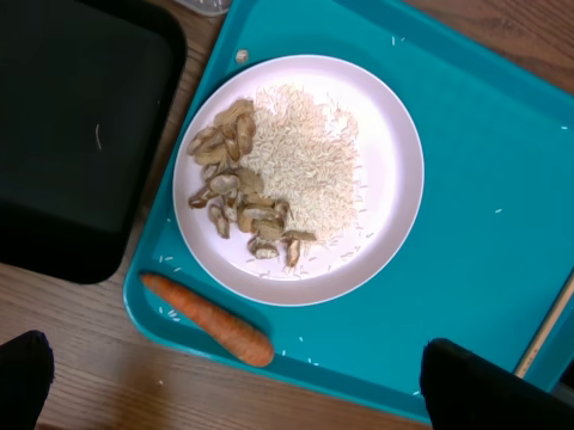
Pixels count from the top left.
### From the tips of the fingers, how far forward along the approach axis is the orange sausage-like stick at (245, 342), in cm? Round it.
Looks like 16 centimetres.

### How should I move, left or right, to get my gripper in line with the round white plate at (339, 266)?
Right.

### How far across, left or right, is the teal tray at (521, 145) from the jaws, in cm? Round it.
Close to 23 centimetres right.

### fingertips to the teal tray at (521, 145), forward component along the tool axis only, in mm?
238 millimetres or so.

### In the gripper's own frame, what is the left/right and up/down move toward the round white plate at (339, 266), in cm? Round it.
The alignment correction needed for the round white plate at (339, 266) in the end effector's frame is 8 centimetres right and 11 centimetres down.

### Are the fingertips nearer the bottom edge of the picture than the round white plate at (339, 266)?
Yes.

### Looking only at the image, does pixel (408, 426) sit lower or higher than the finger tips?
Pixel (408, 426) is lower in the image.

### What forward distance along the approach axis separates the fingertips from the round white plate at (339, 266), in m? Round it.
About 0.20 metres.

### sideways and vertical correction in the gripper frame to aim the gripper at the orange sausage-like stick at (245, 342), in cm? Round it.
Move the gripper 1 centimetre right and 15 centimetres down.

